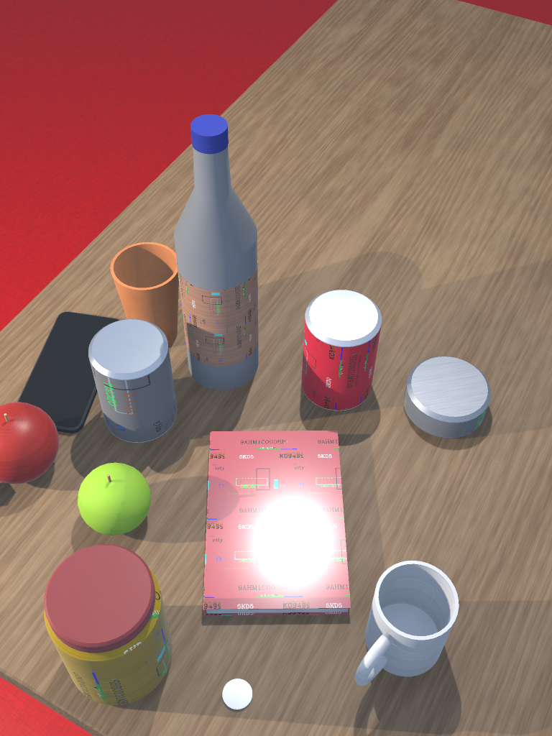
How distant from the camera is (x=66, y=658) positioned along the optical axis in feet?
2.027

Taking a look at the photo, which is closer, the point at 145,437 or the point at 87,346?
the point at 145,437

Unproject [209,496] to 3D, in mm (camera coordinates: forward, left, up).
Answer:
(792, 62, -120)

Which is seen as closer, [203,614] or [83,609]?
[83,609]

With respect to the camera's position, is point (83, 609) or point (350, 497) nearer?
point (83, 609)

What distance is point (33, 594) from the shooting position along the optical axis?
29.30 inches

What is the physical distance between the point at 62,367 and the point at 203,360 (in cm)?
15.9

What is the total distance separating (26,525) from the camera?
78.7 centimetres

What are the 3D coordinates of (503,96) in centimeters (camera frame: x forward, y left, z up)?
(123.6, -33.3, 39.7)

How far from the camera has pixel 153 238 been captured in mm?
1036

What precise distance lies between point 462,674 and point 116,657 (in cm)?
29.2

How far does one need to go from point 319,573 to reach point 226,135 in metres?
0.382

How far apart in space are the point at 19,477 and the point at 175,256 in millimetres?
268

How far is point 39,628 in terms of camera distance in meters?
0.725

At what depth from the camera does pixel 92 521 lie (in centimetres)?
74.7

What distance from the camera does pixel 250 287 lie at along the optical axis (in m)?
0.793

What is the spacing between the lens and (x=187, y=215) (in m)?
0.739
